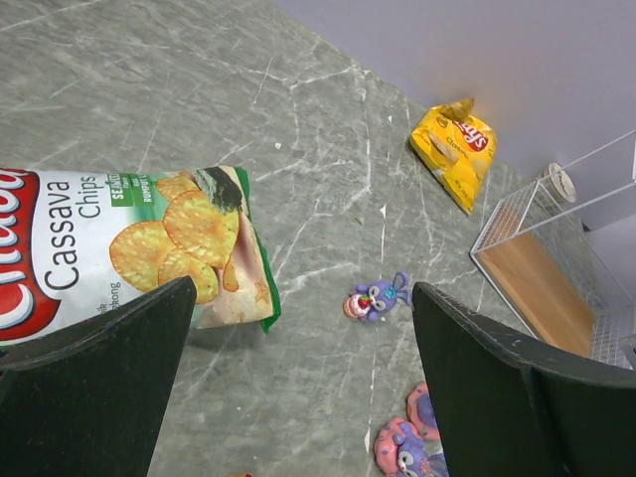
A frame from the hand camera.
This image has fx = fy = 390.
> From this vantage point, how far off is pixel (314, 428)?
15.1 inches
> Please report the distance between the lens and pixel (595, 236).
37.0 inches
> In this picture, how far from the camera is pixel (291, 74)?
22.6 inches
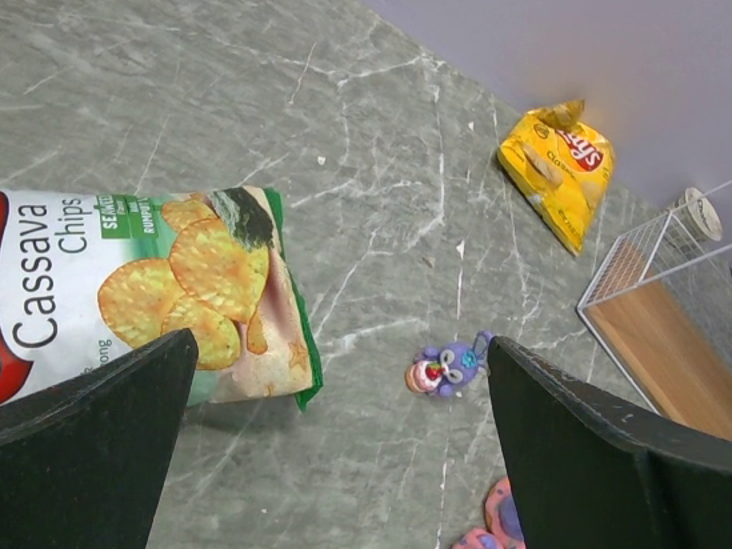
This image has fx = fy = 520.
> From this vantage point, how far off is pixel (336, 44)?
23.3 inches
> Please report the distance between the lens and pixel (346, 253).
18.9 inches
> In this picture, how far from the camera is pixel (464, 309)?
20.9 inches
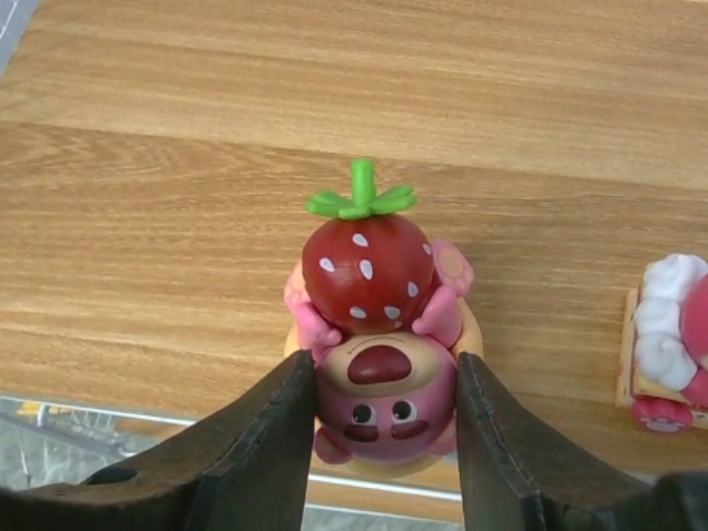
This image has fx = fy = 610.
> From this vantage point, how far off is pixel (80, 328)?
7.5 inches
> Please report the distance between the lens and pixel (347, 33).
9.2 inches
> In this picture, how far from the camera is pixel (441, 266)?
5.6 inches
